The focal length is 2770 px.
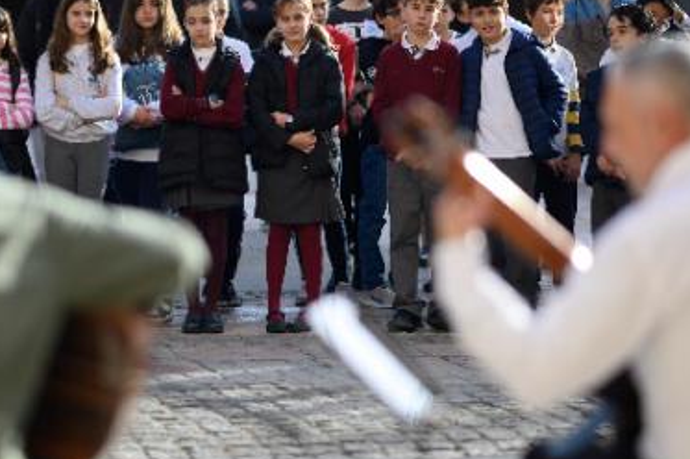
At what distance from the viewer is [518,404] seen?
10.6 metres

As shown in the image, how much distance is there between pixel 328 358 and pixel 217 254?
1.15 m

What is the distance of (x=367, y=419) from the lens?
1027 cm

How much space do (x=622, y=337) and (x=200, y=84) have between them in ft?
25.6

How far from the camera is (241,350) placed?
1224cm

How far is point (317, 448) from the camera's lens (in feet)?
31.7

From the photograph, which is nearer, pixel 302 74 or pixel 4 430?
pixel 4 430

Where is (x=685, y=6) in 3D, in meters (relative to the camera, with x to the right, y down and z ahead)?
(5.42, -3.55, 44.28)

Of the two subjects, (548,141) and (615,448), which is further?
(548,141)

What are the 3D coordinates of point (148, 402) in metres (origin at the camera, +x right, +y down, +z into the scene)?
(-0.76, 0.67, 10.73)

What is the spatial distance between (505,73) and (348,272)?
2.27m

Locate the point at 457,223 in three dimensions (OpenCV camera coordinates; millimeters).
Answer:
(207, -12, 5095)

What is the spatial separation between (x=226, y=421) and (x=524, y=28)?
3506mm

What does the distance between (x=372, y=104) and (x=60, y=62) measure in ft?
4.91

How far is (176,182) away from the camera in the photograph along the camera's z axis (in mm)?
12682

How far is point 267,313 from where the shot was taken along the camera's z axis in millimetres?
13249

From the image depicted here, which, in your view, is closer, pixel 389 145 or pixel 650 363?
pixel 650 363

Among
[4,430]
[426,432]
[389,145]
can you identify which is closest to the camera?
[4,430]

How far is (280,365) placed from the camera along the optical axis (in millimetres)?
11764

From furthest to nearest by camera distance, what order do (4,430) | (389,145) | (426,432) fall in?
(389,145) > (426,432) > (4,430)

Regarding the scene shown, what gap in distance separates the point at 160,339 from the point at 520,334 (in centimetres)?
770

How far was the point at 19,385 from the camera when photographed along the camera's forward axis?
199 inches

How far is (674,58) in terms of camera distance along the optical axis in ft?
17.1
